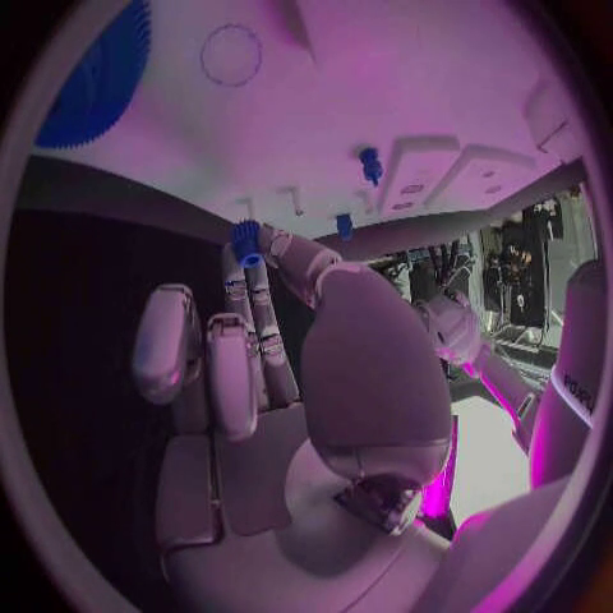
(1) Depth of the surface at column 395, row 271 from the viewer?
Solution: 144.7 cm or so.
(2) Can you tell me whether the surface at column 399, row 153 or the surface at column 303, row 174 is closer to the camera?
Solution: I'd say the surface at column 399, row 153.
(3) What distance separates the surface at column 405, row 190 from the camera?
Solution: About 14.2 cm from the camera.
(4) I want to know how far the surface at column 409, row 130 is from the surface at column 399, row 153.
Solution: Best guess: 1.9 cm.
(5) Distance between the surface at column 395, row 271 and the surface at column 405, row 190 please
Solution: Approximately 152.0 cm.
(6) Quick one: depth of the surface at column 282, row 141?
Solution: That's 9.3 cm.
